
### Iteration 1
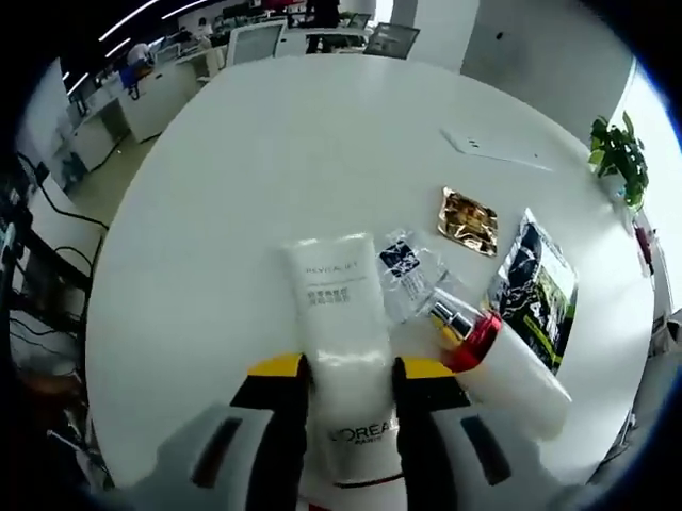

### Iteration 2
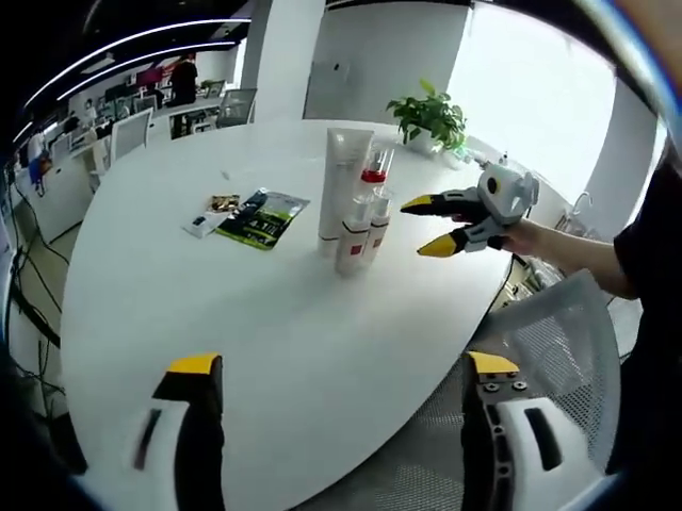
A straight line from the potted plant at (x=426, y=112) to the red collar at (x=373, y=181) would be eighty-one centimetres long.
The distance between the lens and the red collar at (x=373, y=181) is twenty-nine centimetres.
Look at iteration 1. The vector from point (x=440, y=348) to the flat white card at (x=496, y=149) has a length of thirty-one centimetres.
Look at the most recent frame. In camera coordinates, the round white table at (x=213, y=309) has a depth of twenty-four centimetres.
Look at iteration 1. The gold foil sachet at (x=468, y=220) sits eighteen centimetres from the camera.
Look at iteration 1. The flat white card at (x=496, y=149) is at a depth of twenty-six centimetres.
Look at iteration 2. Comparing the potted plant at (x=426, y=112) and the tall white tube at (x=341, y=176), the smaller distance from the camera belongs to the tall white tube.
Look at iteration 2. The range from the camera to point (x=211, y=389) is seven centimetres.
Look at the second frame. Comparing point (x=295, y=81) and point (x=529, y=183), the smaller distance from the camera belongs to point (x=529, y=183).
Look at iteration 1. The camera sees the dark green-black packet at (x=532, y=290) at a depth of fifteen centimetres.
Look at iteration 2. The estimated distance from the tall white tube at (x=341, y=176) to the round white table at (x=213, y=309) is twenty-three centimetres.
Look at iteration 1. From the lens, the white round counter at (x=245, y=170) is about nineteen centimetres away.
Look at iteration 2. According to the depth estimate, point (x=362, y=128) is one hundred fourteen centimetres from the camera.
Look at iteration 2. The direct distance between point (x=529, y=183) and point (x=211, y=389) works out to thirty-six centimetres.
